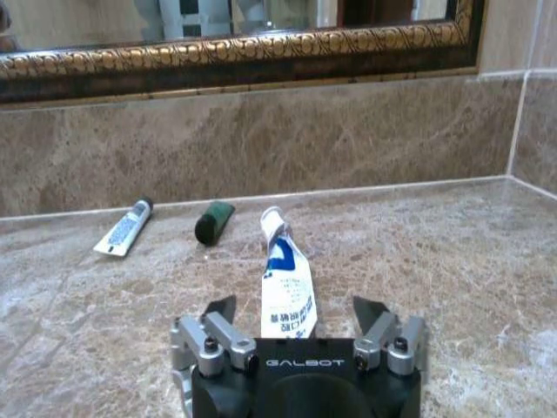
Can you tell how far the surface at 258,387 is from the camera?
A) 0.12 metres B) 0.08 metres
A) 0.12 metres
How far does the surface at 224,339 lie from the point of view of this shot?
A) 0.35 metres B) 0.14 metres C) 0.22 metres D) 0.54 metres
B) 0.14 metres
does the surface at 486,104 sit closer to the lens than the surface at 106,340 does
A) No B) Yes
A) No
